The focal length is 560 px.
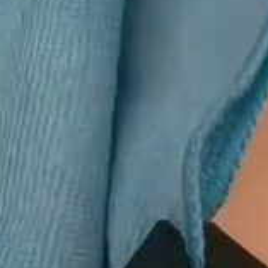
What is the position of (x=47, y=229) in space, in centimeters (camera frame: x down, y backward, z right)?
(2.5, -14.7, -2.3)

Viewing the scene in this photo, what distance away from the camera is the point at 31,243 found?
0.146 m

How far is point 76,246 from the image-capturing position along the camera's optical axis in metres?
0.146

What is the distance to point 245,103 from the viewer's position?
0.390ft

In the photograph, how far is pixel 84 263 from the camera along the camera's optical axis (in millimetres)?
145

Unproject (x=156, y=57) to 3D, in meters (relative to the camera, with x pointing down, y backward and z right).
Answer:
(-0.022, -0.161, 0.006)

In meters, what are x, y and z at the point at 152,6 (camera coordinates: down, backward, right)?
(-0.038, -0.167, 0.006)

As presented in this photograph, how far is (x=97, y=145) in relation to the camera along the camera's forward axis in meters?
0.154

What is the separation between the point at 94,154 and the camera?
0.153 m

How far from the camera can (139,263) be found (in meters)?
0.084

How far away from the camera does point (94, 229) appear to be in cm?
14.7

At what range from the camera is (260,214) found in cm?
17.1
